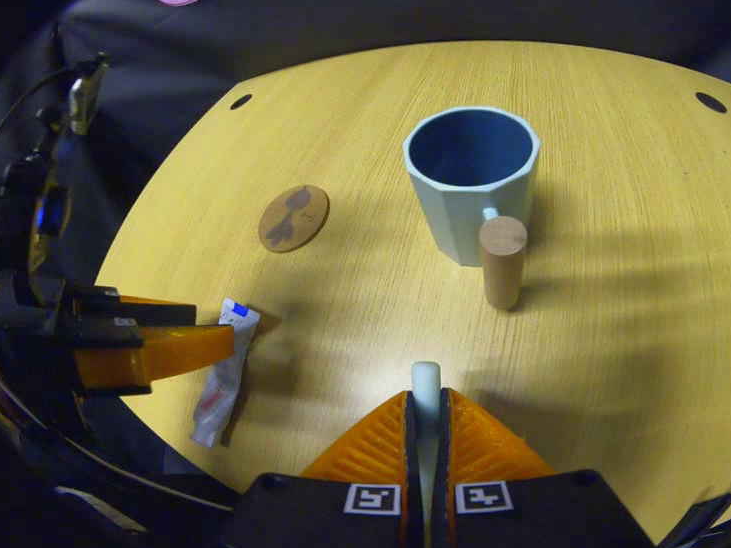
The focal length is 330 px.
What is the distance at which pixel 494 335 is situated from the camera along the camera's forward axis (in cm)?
20.2

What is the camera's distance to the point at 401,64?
0.42m

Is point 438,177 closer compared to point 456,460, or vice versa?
point 456,460

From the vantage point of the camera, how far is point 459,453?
0.290 ft

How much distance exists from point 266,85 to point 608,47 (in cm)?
68.6

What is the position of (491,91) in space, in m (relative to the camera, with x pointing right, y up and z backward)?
(0.144, 0.258, -0.313)

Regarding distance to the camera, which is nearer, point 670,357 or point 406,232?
point 670,357

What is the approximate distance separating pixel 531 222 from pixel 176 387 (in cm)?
40.6

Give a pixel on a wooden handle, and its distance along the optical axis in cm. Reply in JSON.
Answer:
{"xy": [503, 261], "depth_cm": 13.1}

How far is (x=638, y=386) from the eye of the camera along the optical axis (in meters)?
0.14

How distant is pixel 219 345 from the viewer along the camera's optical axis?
22.1 cm

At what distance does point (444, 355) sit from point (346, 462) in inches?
5.44

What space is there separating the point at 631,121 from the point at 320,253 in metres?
0.38

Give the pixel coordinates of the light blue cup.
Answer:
(471, 180)

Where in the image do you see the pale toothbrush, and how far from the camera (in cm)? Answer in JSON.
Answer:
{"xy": [426, 395], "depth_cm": 13.1}

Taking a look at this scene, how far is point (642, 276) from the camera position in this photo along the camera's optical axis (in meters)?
0.17

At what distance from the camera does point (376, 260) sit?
0.872ft

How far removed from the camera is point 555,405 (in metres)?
0.16

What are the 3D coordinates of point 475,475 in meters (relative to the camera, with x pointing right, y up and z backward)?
(0.029, -0.068, -0.073)

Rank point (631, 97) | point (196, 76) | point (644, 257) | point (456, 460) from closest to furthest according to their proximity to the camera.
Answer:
point (456, 460) < point (644, 257) < point (631, 97) < point (196, 76)
